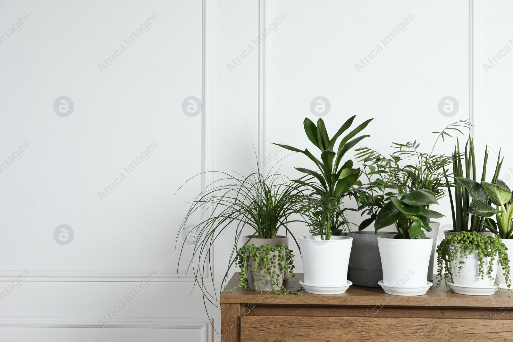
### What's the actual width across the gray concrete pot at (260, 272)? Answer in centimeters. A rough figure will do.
12

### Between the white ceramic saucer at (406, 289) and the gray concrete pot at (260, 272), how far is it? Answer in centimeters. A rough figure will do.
38

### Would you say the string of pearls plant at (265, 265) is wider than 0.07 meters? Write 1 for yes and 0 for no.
1

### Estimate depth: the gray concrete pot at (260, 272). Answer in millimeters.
1181

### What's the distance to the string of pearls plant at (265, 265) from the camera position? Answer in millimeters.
1162

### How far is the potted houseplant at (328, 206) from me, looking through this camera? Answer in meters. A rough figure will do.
1.16

